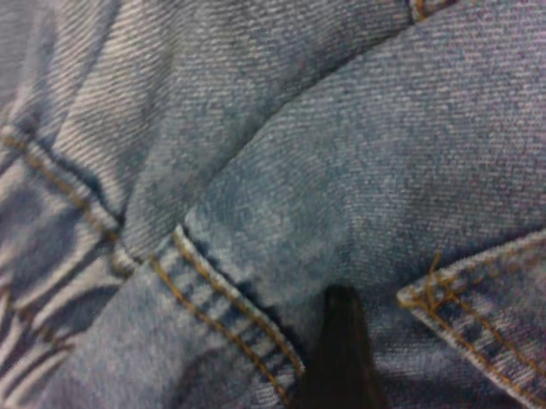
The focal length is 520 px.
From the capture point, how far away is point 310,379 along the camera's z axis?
3.49 inches

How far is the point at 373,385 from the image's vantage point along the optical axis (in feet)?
0.28

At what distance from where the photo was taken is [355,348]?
0.10 metres
